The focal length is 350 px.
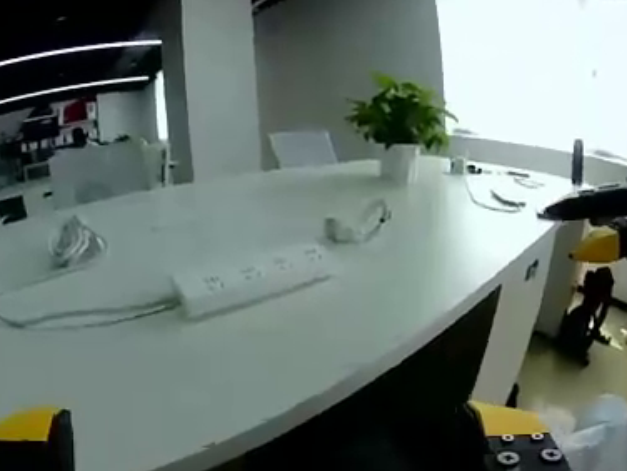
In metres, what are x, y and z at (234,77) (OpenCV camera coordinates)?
(-0.589, -1.254, 2.547)

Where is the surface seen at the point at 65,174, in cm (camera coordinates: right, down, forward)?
(-98.1, -25.9, 114.9)

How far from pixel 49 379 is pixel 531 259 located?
75.7cm

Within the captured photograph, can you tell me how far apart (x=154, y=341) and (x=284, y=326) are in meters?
0.135

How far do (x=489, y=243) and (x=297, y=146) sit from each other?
133.1 centimetres

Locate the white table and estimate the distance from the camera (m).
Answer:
[192,376], 0.274 m

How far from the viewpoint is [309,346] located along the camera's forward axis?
321mm

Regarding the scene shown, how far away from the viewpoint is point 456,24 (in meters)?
2.190

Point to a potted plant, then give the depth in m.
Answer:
(402,126), 1.058 m

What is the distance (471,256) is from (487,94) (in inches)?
87.46

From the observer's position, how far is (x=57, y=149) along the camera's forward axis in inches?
131.57

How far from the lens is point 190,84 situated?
93.03 inches

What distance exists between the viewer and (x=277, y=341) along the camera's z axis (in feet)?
1.080

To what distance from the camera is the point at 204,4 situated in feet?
7.300

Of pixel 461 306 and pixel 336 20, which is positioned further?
pixel 336 20

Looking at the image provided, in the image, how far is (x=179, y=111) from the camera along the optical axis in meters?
2.512

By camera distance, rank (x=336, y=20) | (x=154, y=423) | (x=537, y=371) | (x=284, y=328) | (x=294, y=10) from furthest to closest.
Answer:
(x=294, y=10), (x=336, y=20), (x=537, y=371), (x=284, y=328), (x=154, y=423)

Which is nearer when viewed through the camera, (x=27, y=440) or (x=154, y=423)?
(x=27, y=440)

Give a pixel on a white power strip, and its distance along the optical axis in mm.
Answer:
(249,281), 406 mm

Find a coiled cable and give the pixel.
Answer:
(67, 239)

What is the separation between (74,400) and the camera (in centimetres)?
22.4

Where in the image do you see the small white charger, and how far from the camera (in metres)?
[349, 232], 0.594 metres
